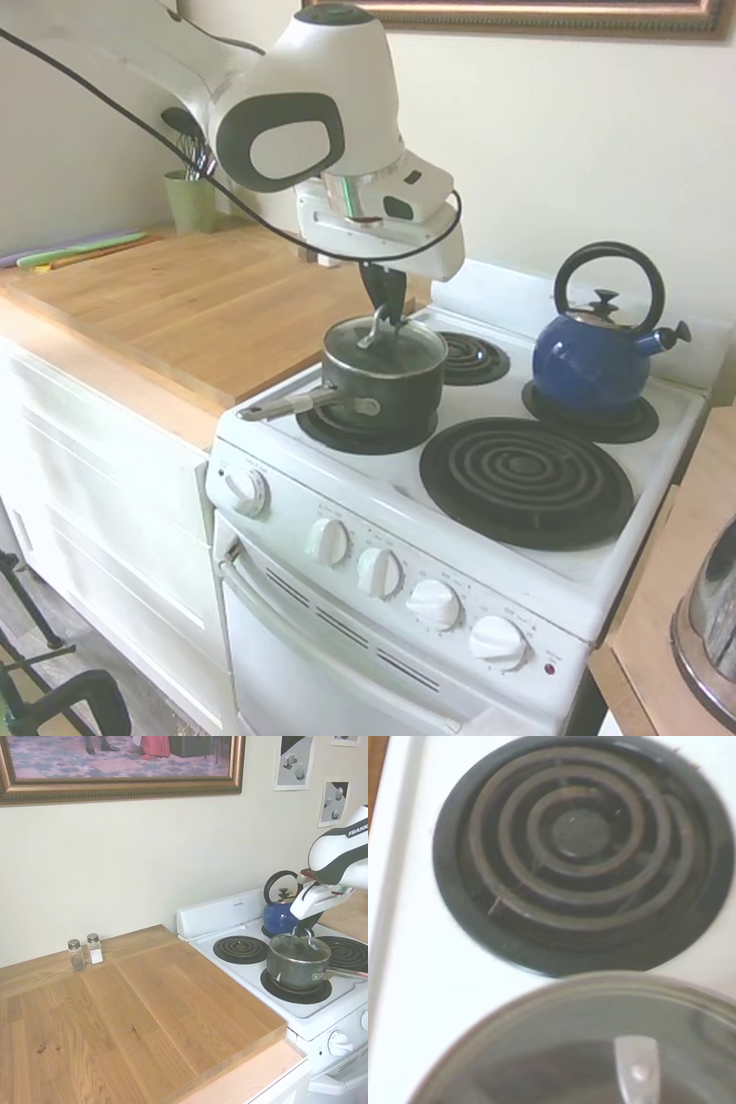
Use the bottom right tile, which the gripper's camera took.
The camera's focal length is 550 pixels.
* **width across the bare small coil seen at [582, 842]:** 14.6 cm
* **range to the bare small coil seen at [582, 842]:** 35.1 cm
